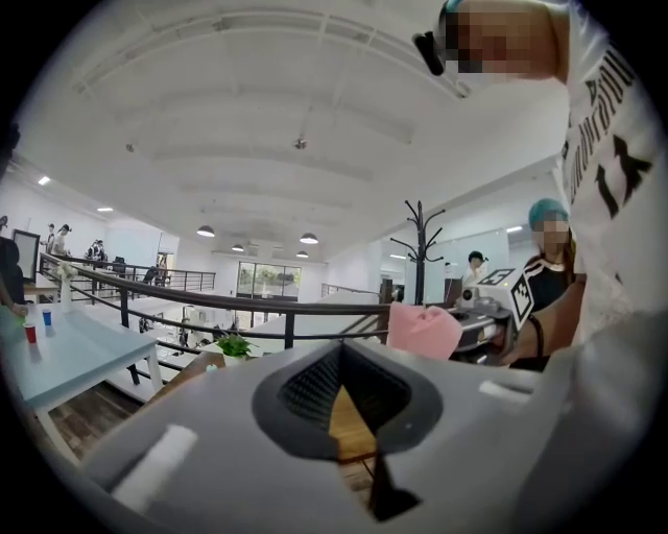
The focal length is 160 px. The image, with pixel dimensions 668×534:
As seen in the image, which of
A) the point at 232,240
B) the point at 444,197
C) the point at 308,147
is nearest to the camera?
the point at 444,197

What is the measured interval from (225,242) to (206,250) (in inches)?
42.22

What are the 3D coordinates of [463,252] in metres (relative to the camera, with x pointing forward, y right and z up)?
(3.064, 2.914, 0.321)

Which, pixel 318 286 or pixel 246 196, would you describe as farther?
pixel 318 286

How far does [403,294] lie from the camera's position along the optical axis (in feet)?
14.67

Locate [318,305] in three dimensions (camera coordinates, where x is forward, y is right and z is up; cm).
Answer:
(107.1, -13.4, -26.8)

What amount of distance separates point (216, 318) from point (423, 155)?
981.0 centimetres

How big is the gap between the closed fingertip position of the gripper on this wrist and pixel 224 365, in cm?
84.8

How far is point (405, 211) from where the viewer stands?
92.92 inches

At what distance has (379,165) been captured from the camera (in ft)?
9.93

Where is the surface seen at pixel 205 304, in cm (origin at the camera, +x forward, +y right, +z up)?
(84.0, -87.6, -24.7)

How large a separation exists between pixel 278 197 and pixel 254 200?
3.072ft

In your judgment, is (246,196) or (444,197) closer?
(444,197)

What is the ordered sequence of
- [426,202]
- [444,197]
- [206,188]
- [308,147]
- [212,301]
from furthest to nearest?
[206,188]
[308,147]
[426,202]
[444,197]
[212,301]

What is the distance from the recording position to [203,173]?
301.5cm

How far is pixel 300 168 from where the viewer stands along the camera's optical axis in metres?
3.23

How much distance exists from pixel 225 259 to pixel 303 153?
21.263 feet

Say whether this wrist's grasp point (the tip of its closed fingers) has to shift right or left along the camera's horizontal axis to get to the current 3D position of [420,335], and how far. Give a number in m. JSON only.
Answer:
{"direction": "right", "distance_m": 0.077}

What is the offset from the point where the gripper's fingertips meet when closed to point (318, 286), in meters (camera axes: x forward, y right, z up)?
(7.386, -0.934, -0.896)

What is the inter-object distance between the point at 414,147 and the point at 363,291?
3.17m

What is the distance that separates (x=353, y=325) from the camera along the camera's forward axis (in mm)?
2629

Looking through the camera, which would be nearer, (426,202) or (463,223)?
(426,202)

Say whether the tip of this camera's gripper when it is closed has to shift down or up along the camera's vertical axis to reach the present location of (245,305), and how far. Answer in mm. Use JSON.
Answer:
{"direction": "down", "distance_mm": 197}

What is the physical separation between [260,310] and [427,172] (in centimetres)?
260.1

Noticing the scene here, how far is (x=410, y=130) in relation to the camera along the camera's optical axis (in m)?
2.00

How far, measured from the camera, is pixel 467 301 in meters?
0.19

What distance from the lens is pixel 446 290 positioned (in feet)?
5.25
